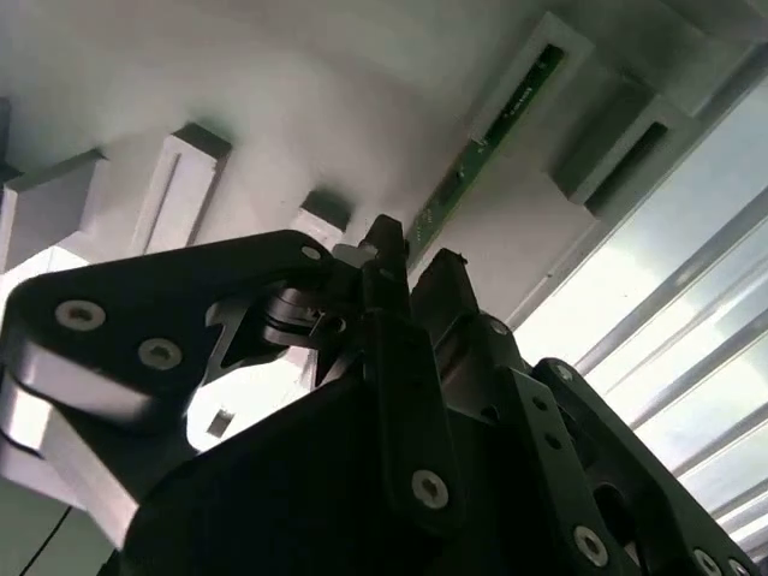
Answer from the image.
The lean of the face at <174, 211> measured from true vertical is 84 deg.
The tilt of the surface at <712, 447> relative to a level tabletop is 0 deg.
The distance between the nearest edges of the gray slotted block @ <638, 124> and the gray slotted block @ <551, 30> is 0.8 inches.
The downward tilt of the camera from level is 60 deg.
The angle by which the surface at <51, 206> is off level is 88 deg.
